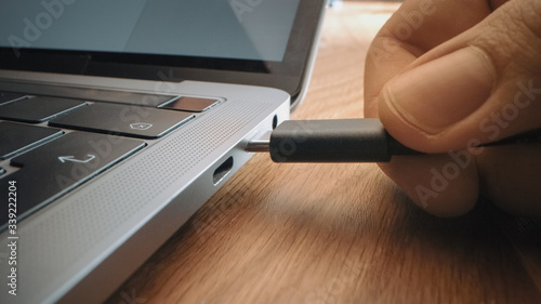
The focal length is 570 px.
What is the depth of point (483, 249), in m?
0.083
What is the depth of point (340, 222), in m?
0.091
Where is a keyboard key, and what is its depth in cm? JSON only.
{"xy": [123, 120], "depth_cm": 10.5}
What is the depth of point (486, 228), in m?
0.088
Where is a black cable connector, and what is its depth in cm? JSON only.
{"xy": [330, 142], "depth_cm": 8.6}
